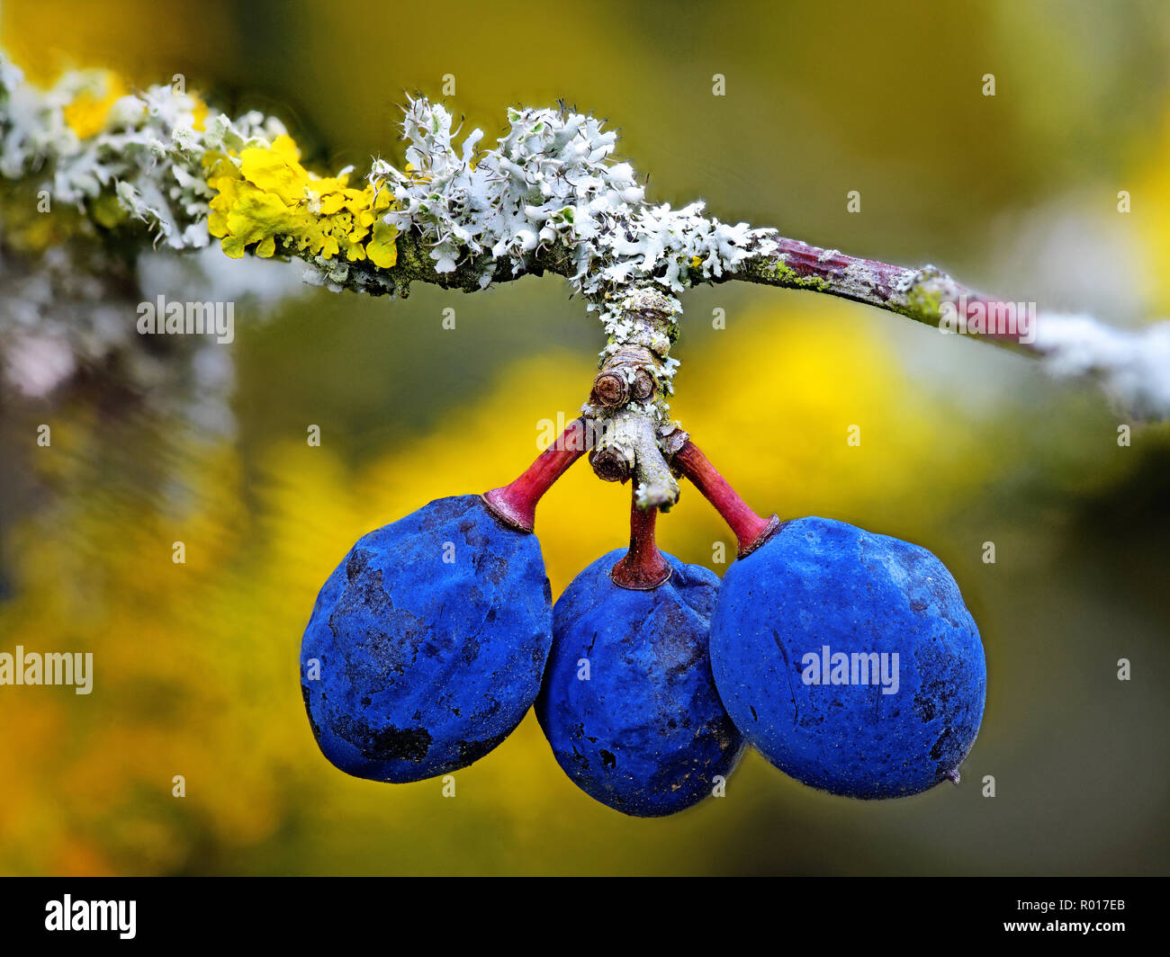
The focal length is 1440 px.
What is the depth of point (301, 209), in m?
0.07
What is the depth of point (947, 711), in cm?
5.7
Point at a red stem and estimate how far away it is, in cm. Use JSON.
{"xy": [724, 500], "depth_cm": 6.1}
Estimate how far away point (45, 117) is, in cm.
7.1
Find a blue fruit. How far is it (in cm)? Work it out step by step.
Pixel: (427, 642)
Endpoints: (350, 773), (499, 523)
Apparent size = sqrt((499 - 350)^2 + (773 - 523)^2) = 291 px
Physical size: about 1.2 cm
Distance from the camera = focal length * physical size / apparent size = 1440 * 1.2 / 291 = 5.9 cm
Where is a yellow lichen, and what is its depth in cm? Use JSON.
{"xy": [293, 209], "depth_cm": 6.5}
